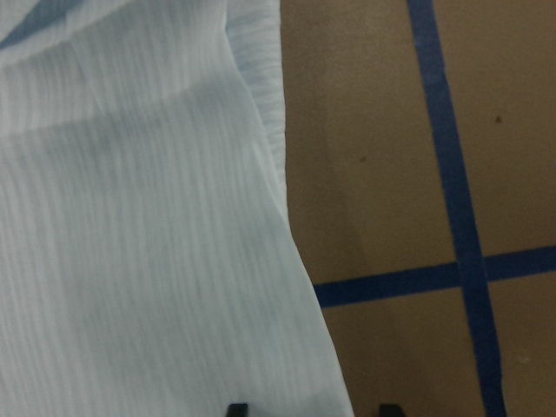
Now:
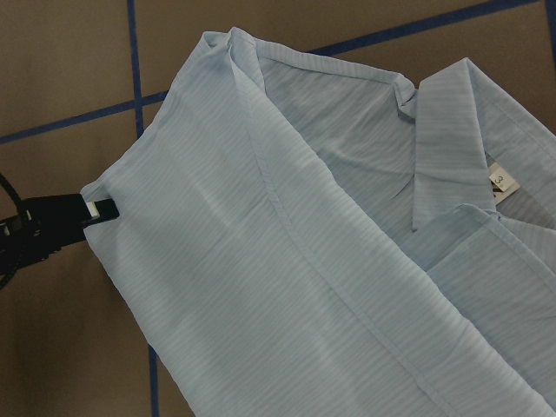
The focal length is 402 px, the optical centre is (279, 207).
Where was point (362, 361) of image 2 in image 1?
out of view
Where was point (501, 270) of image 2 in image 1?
out of view
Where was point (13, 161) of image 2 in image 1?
out of view
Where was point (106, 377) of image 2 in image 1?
out of view
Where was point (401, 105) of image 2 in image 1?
out of view
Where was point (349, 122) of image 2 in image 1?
out of view
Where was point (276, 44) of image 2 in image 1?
out of view
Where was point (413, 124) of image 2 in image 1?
out of view
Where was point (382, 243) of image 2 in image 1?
out of view
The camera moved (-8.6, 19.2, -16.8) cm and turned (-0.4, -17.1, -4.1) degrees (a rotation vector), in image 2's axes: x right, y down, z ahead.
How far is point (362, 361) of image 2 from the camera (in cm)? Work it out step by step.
Same point in image 1: out of view, so can't triangulate
Depth by eye ≈ 33.8 cm
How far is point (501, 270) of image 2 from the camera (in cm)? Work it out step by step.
Same point in image 1: out of view, so can't triangulate
Depth by eye ≈ 30.2 cm
